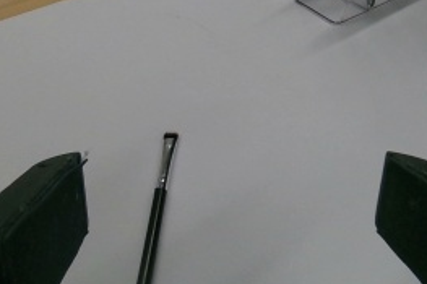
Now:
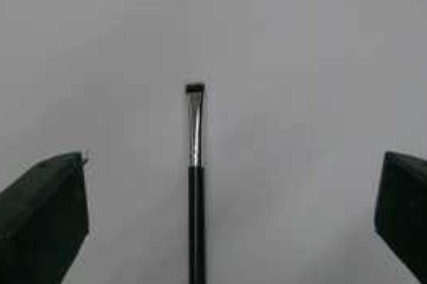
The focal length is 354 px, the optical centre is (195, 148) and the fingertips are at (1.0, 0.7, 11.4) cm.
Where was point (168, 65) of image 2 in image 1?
[152, 118]
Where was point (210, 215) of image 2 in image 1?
[166, 227]
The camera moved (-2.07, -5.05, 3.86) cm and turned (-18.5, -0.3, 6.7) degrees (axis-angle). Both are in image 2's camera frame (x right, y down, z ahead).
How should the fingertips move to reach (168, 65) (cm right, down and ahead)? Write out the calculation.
In image 1: (152, 118)
Lens distortion: small
Without the rotation = (152, 118) rotated by (18.5, 0.3, -6.7) degrees = (140, 1)
Parallax in y = 1 - 65 = -64 px
Pixels from centre = 1 - 148 = -147 px
Depth = (focal length · move down - pixels from centre · move ahead) / parallax = (354 · (-5.05) - (-147) · 3.86) / (-64) = (-1787.7 - (-567.42)) / (-64) = -1220.28 / (-64) = 19.1 cm
Right of the camera = (x - centre x) · depth / focal length = (168 - 195) · 19.1 / 354 = -1.5 cm
Down from the camera = (y - centre y) · depth / focal length = (65 - 148) · 19.1 / 354 = -4.5 cm
Offset = (right, down, depth) - fingertips = (-1.5, -4.5, 19.1) - (1.0, 0.7, 11.4) = (-2.5, -5.2, 7.7) cm
Between the fingers? no
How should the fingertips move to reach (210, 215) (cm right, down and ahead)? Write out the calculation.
In image 1: (166, 227)
Lens distortion: small
Without the rotation = (166, 227) rotated by (18.5, 0.3, -6.7) degrees = (171, 114)
Parallax in y = 114 - 215 = -101 px
Pixels from centre = 114 - 148 = -34 px
Depth = (focal length · move down - pixels from centre · move ahead) / parallax = (354 · (-5.05) - (-34) · 3.86) / (-101) = (-1787.7 - (-131.24)) / (-101) = -1656.46 / (-101) = 16.4 cm
Right of the camera = (x - centre x) · depth / focal length = (210 - 195) · 16.4 / 354 = 0.7 cm
Down from the camera = (y - centre y) · depth / focal length = (215 - 148) · 16.4 / 354 = 3.1 cm
Offset = (right, down, depth) - fingertips = (0.7, 3.1, 16.4) - (1.0, 0.7, 11.4) = (-0.3, 2.4, 5.0) cm
Between the fingers? no
